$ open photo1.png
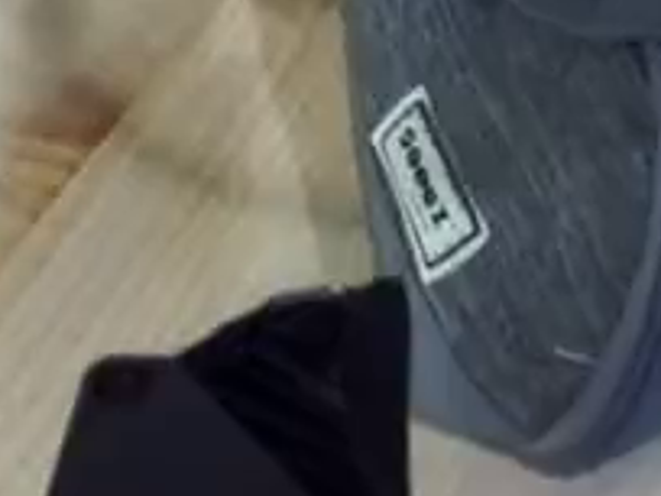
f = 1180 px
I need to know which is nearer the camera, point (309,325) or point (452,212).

Point (309,325)

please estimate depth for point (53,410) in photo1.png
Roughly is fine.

Approximately 27 centimeters

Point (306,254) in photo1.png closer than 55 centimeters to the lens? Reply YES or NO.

YES

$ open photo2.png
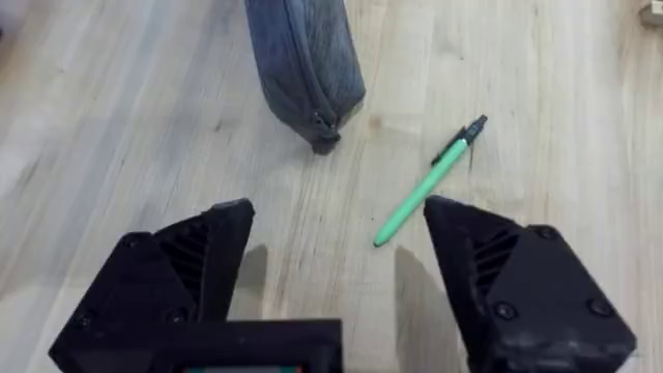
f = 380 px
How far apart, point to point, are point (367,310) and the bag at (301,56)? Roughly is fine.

Approximately 18 centimeters

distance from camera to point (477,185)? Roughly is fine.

Approximately 31 centimeters

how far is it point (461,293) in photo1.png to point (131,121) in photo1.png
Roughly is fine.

Approximately 10 centimeters

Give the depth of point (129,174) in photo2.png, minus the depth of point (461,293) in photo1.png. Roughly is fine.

5 centimeters

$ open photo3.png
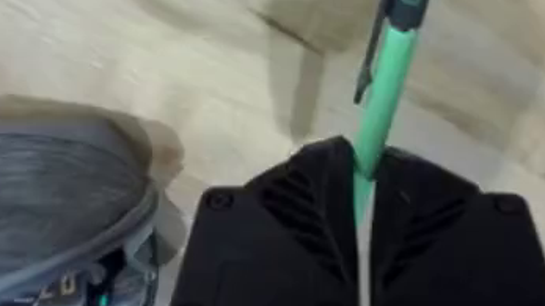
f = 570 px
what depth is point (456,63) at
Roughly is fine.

Approximately 24 centimeters

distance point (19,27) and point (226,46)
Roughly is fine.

Approximately 8 centimeters

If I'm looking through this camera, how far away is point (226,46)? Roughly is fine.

Approximately 24 centimeters

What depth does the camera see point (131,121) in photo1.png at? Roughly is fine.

Approximately 30 centimeters

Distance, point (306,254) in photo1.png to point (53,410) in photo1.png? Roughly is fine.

Approximately 7 centimeters

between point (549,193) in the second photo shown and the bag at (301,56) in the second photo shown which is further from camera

Point (549,193) in the second photo shown

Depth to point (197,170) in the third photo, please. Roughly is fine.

Approximately 28 centimeters

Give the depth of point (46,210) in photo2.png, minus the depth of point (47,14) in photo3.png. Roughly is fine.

4 centimeters

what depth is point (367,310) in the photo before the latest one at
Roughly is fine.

Approximately 27 centimeters

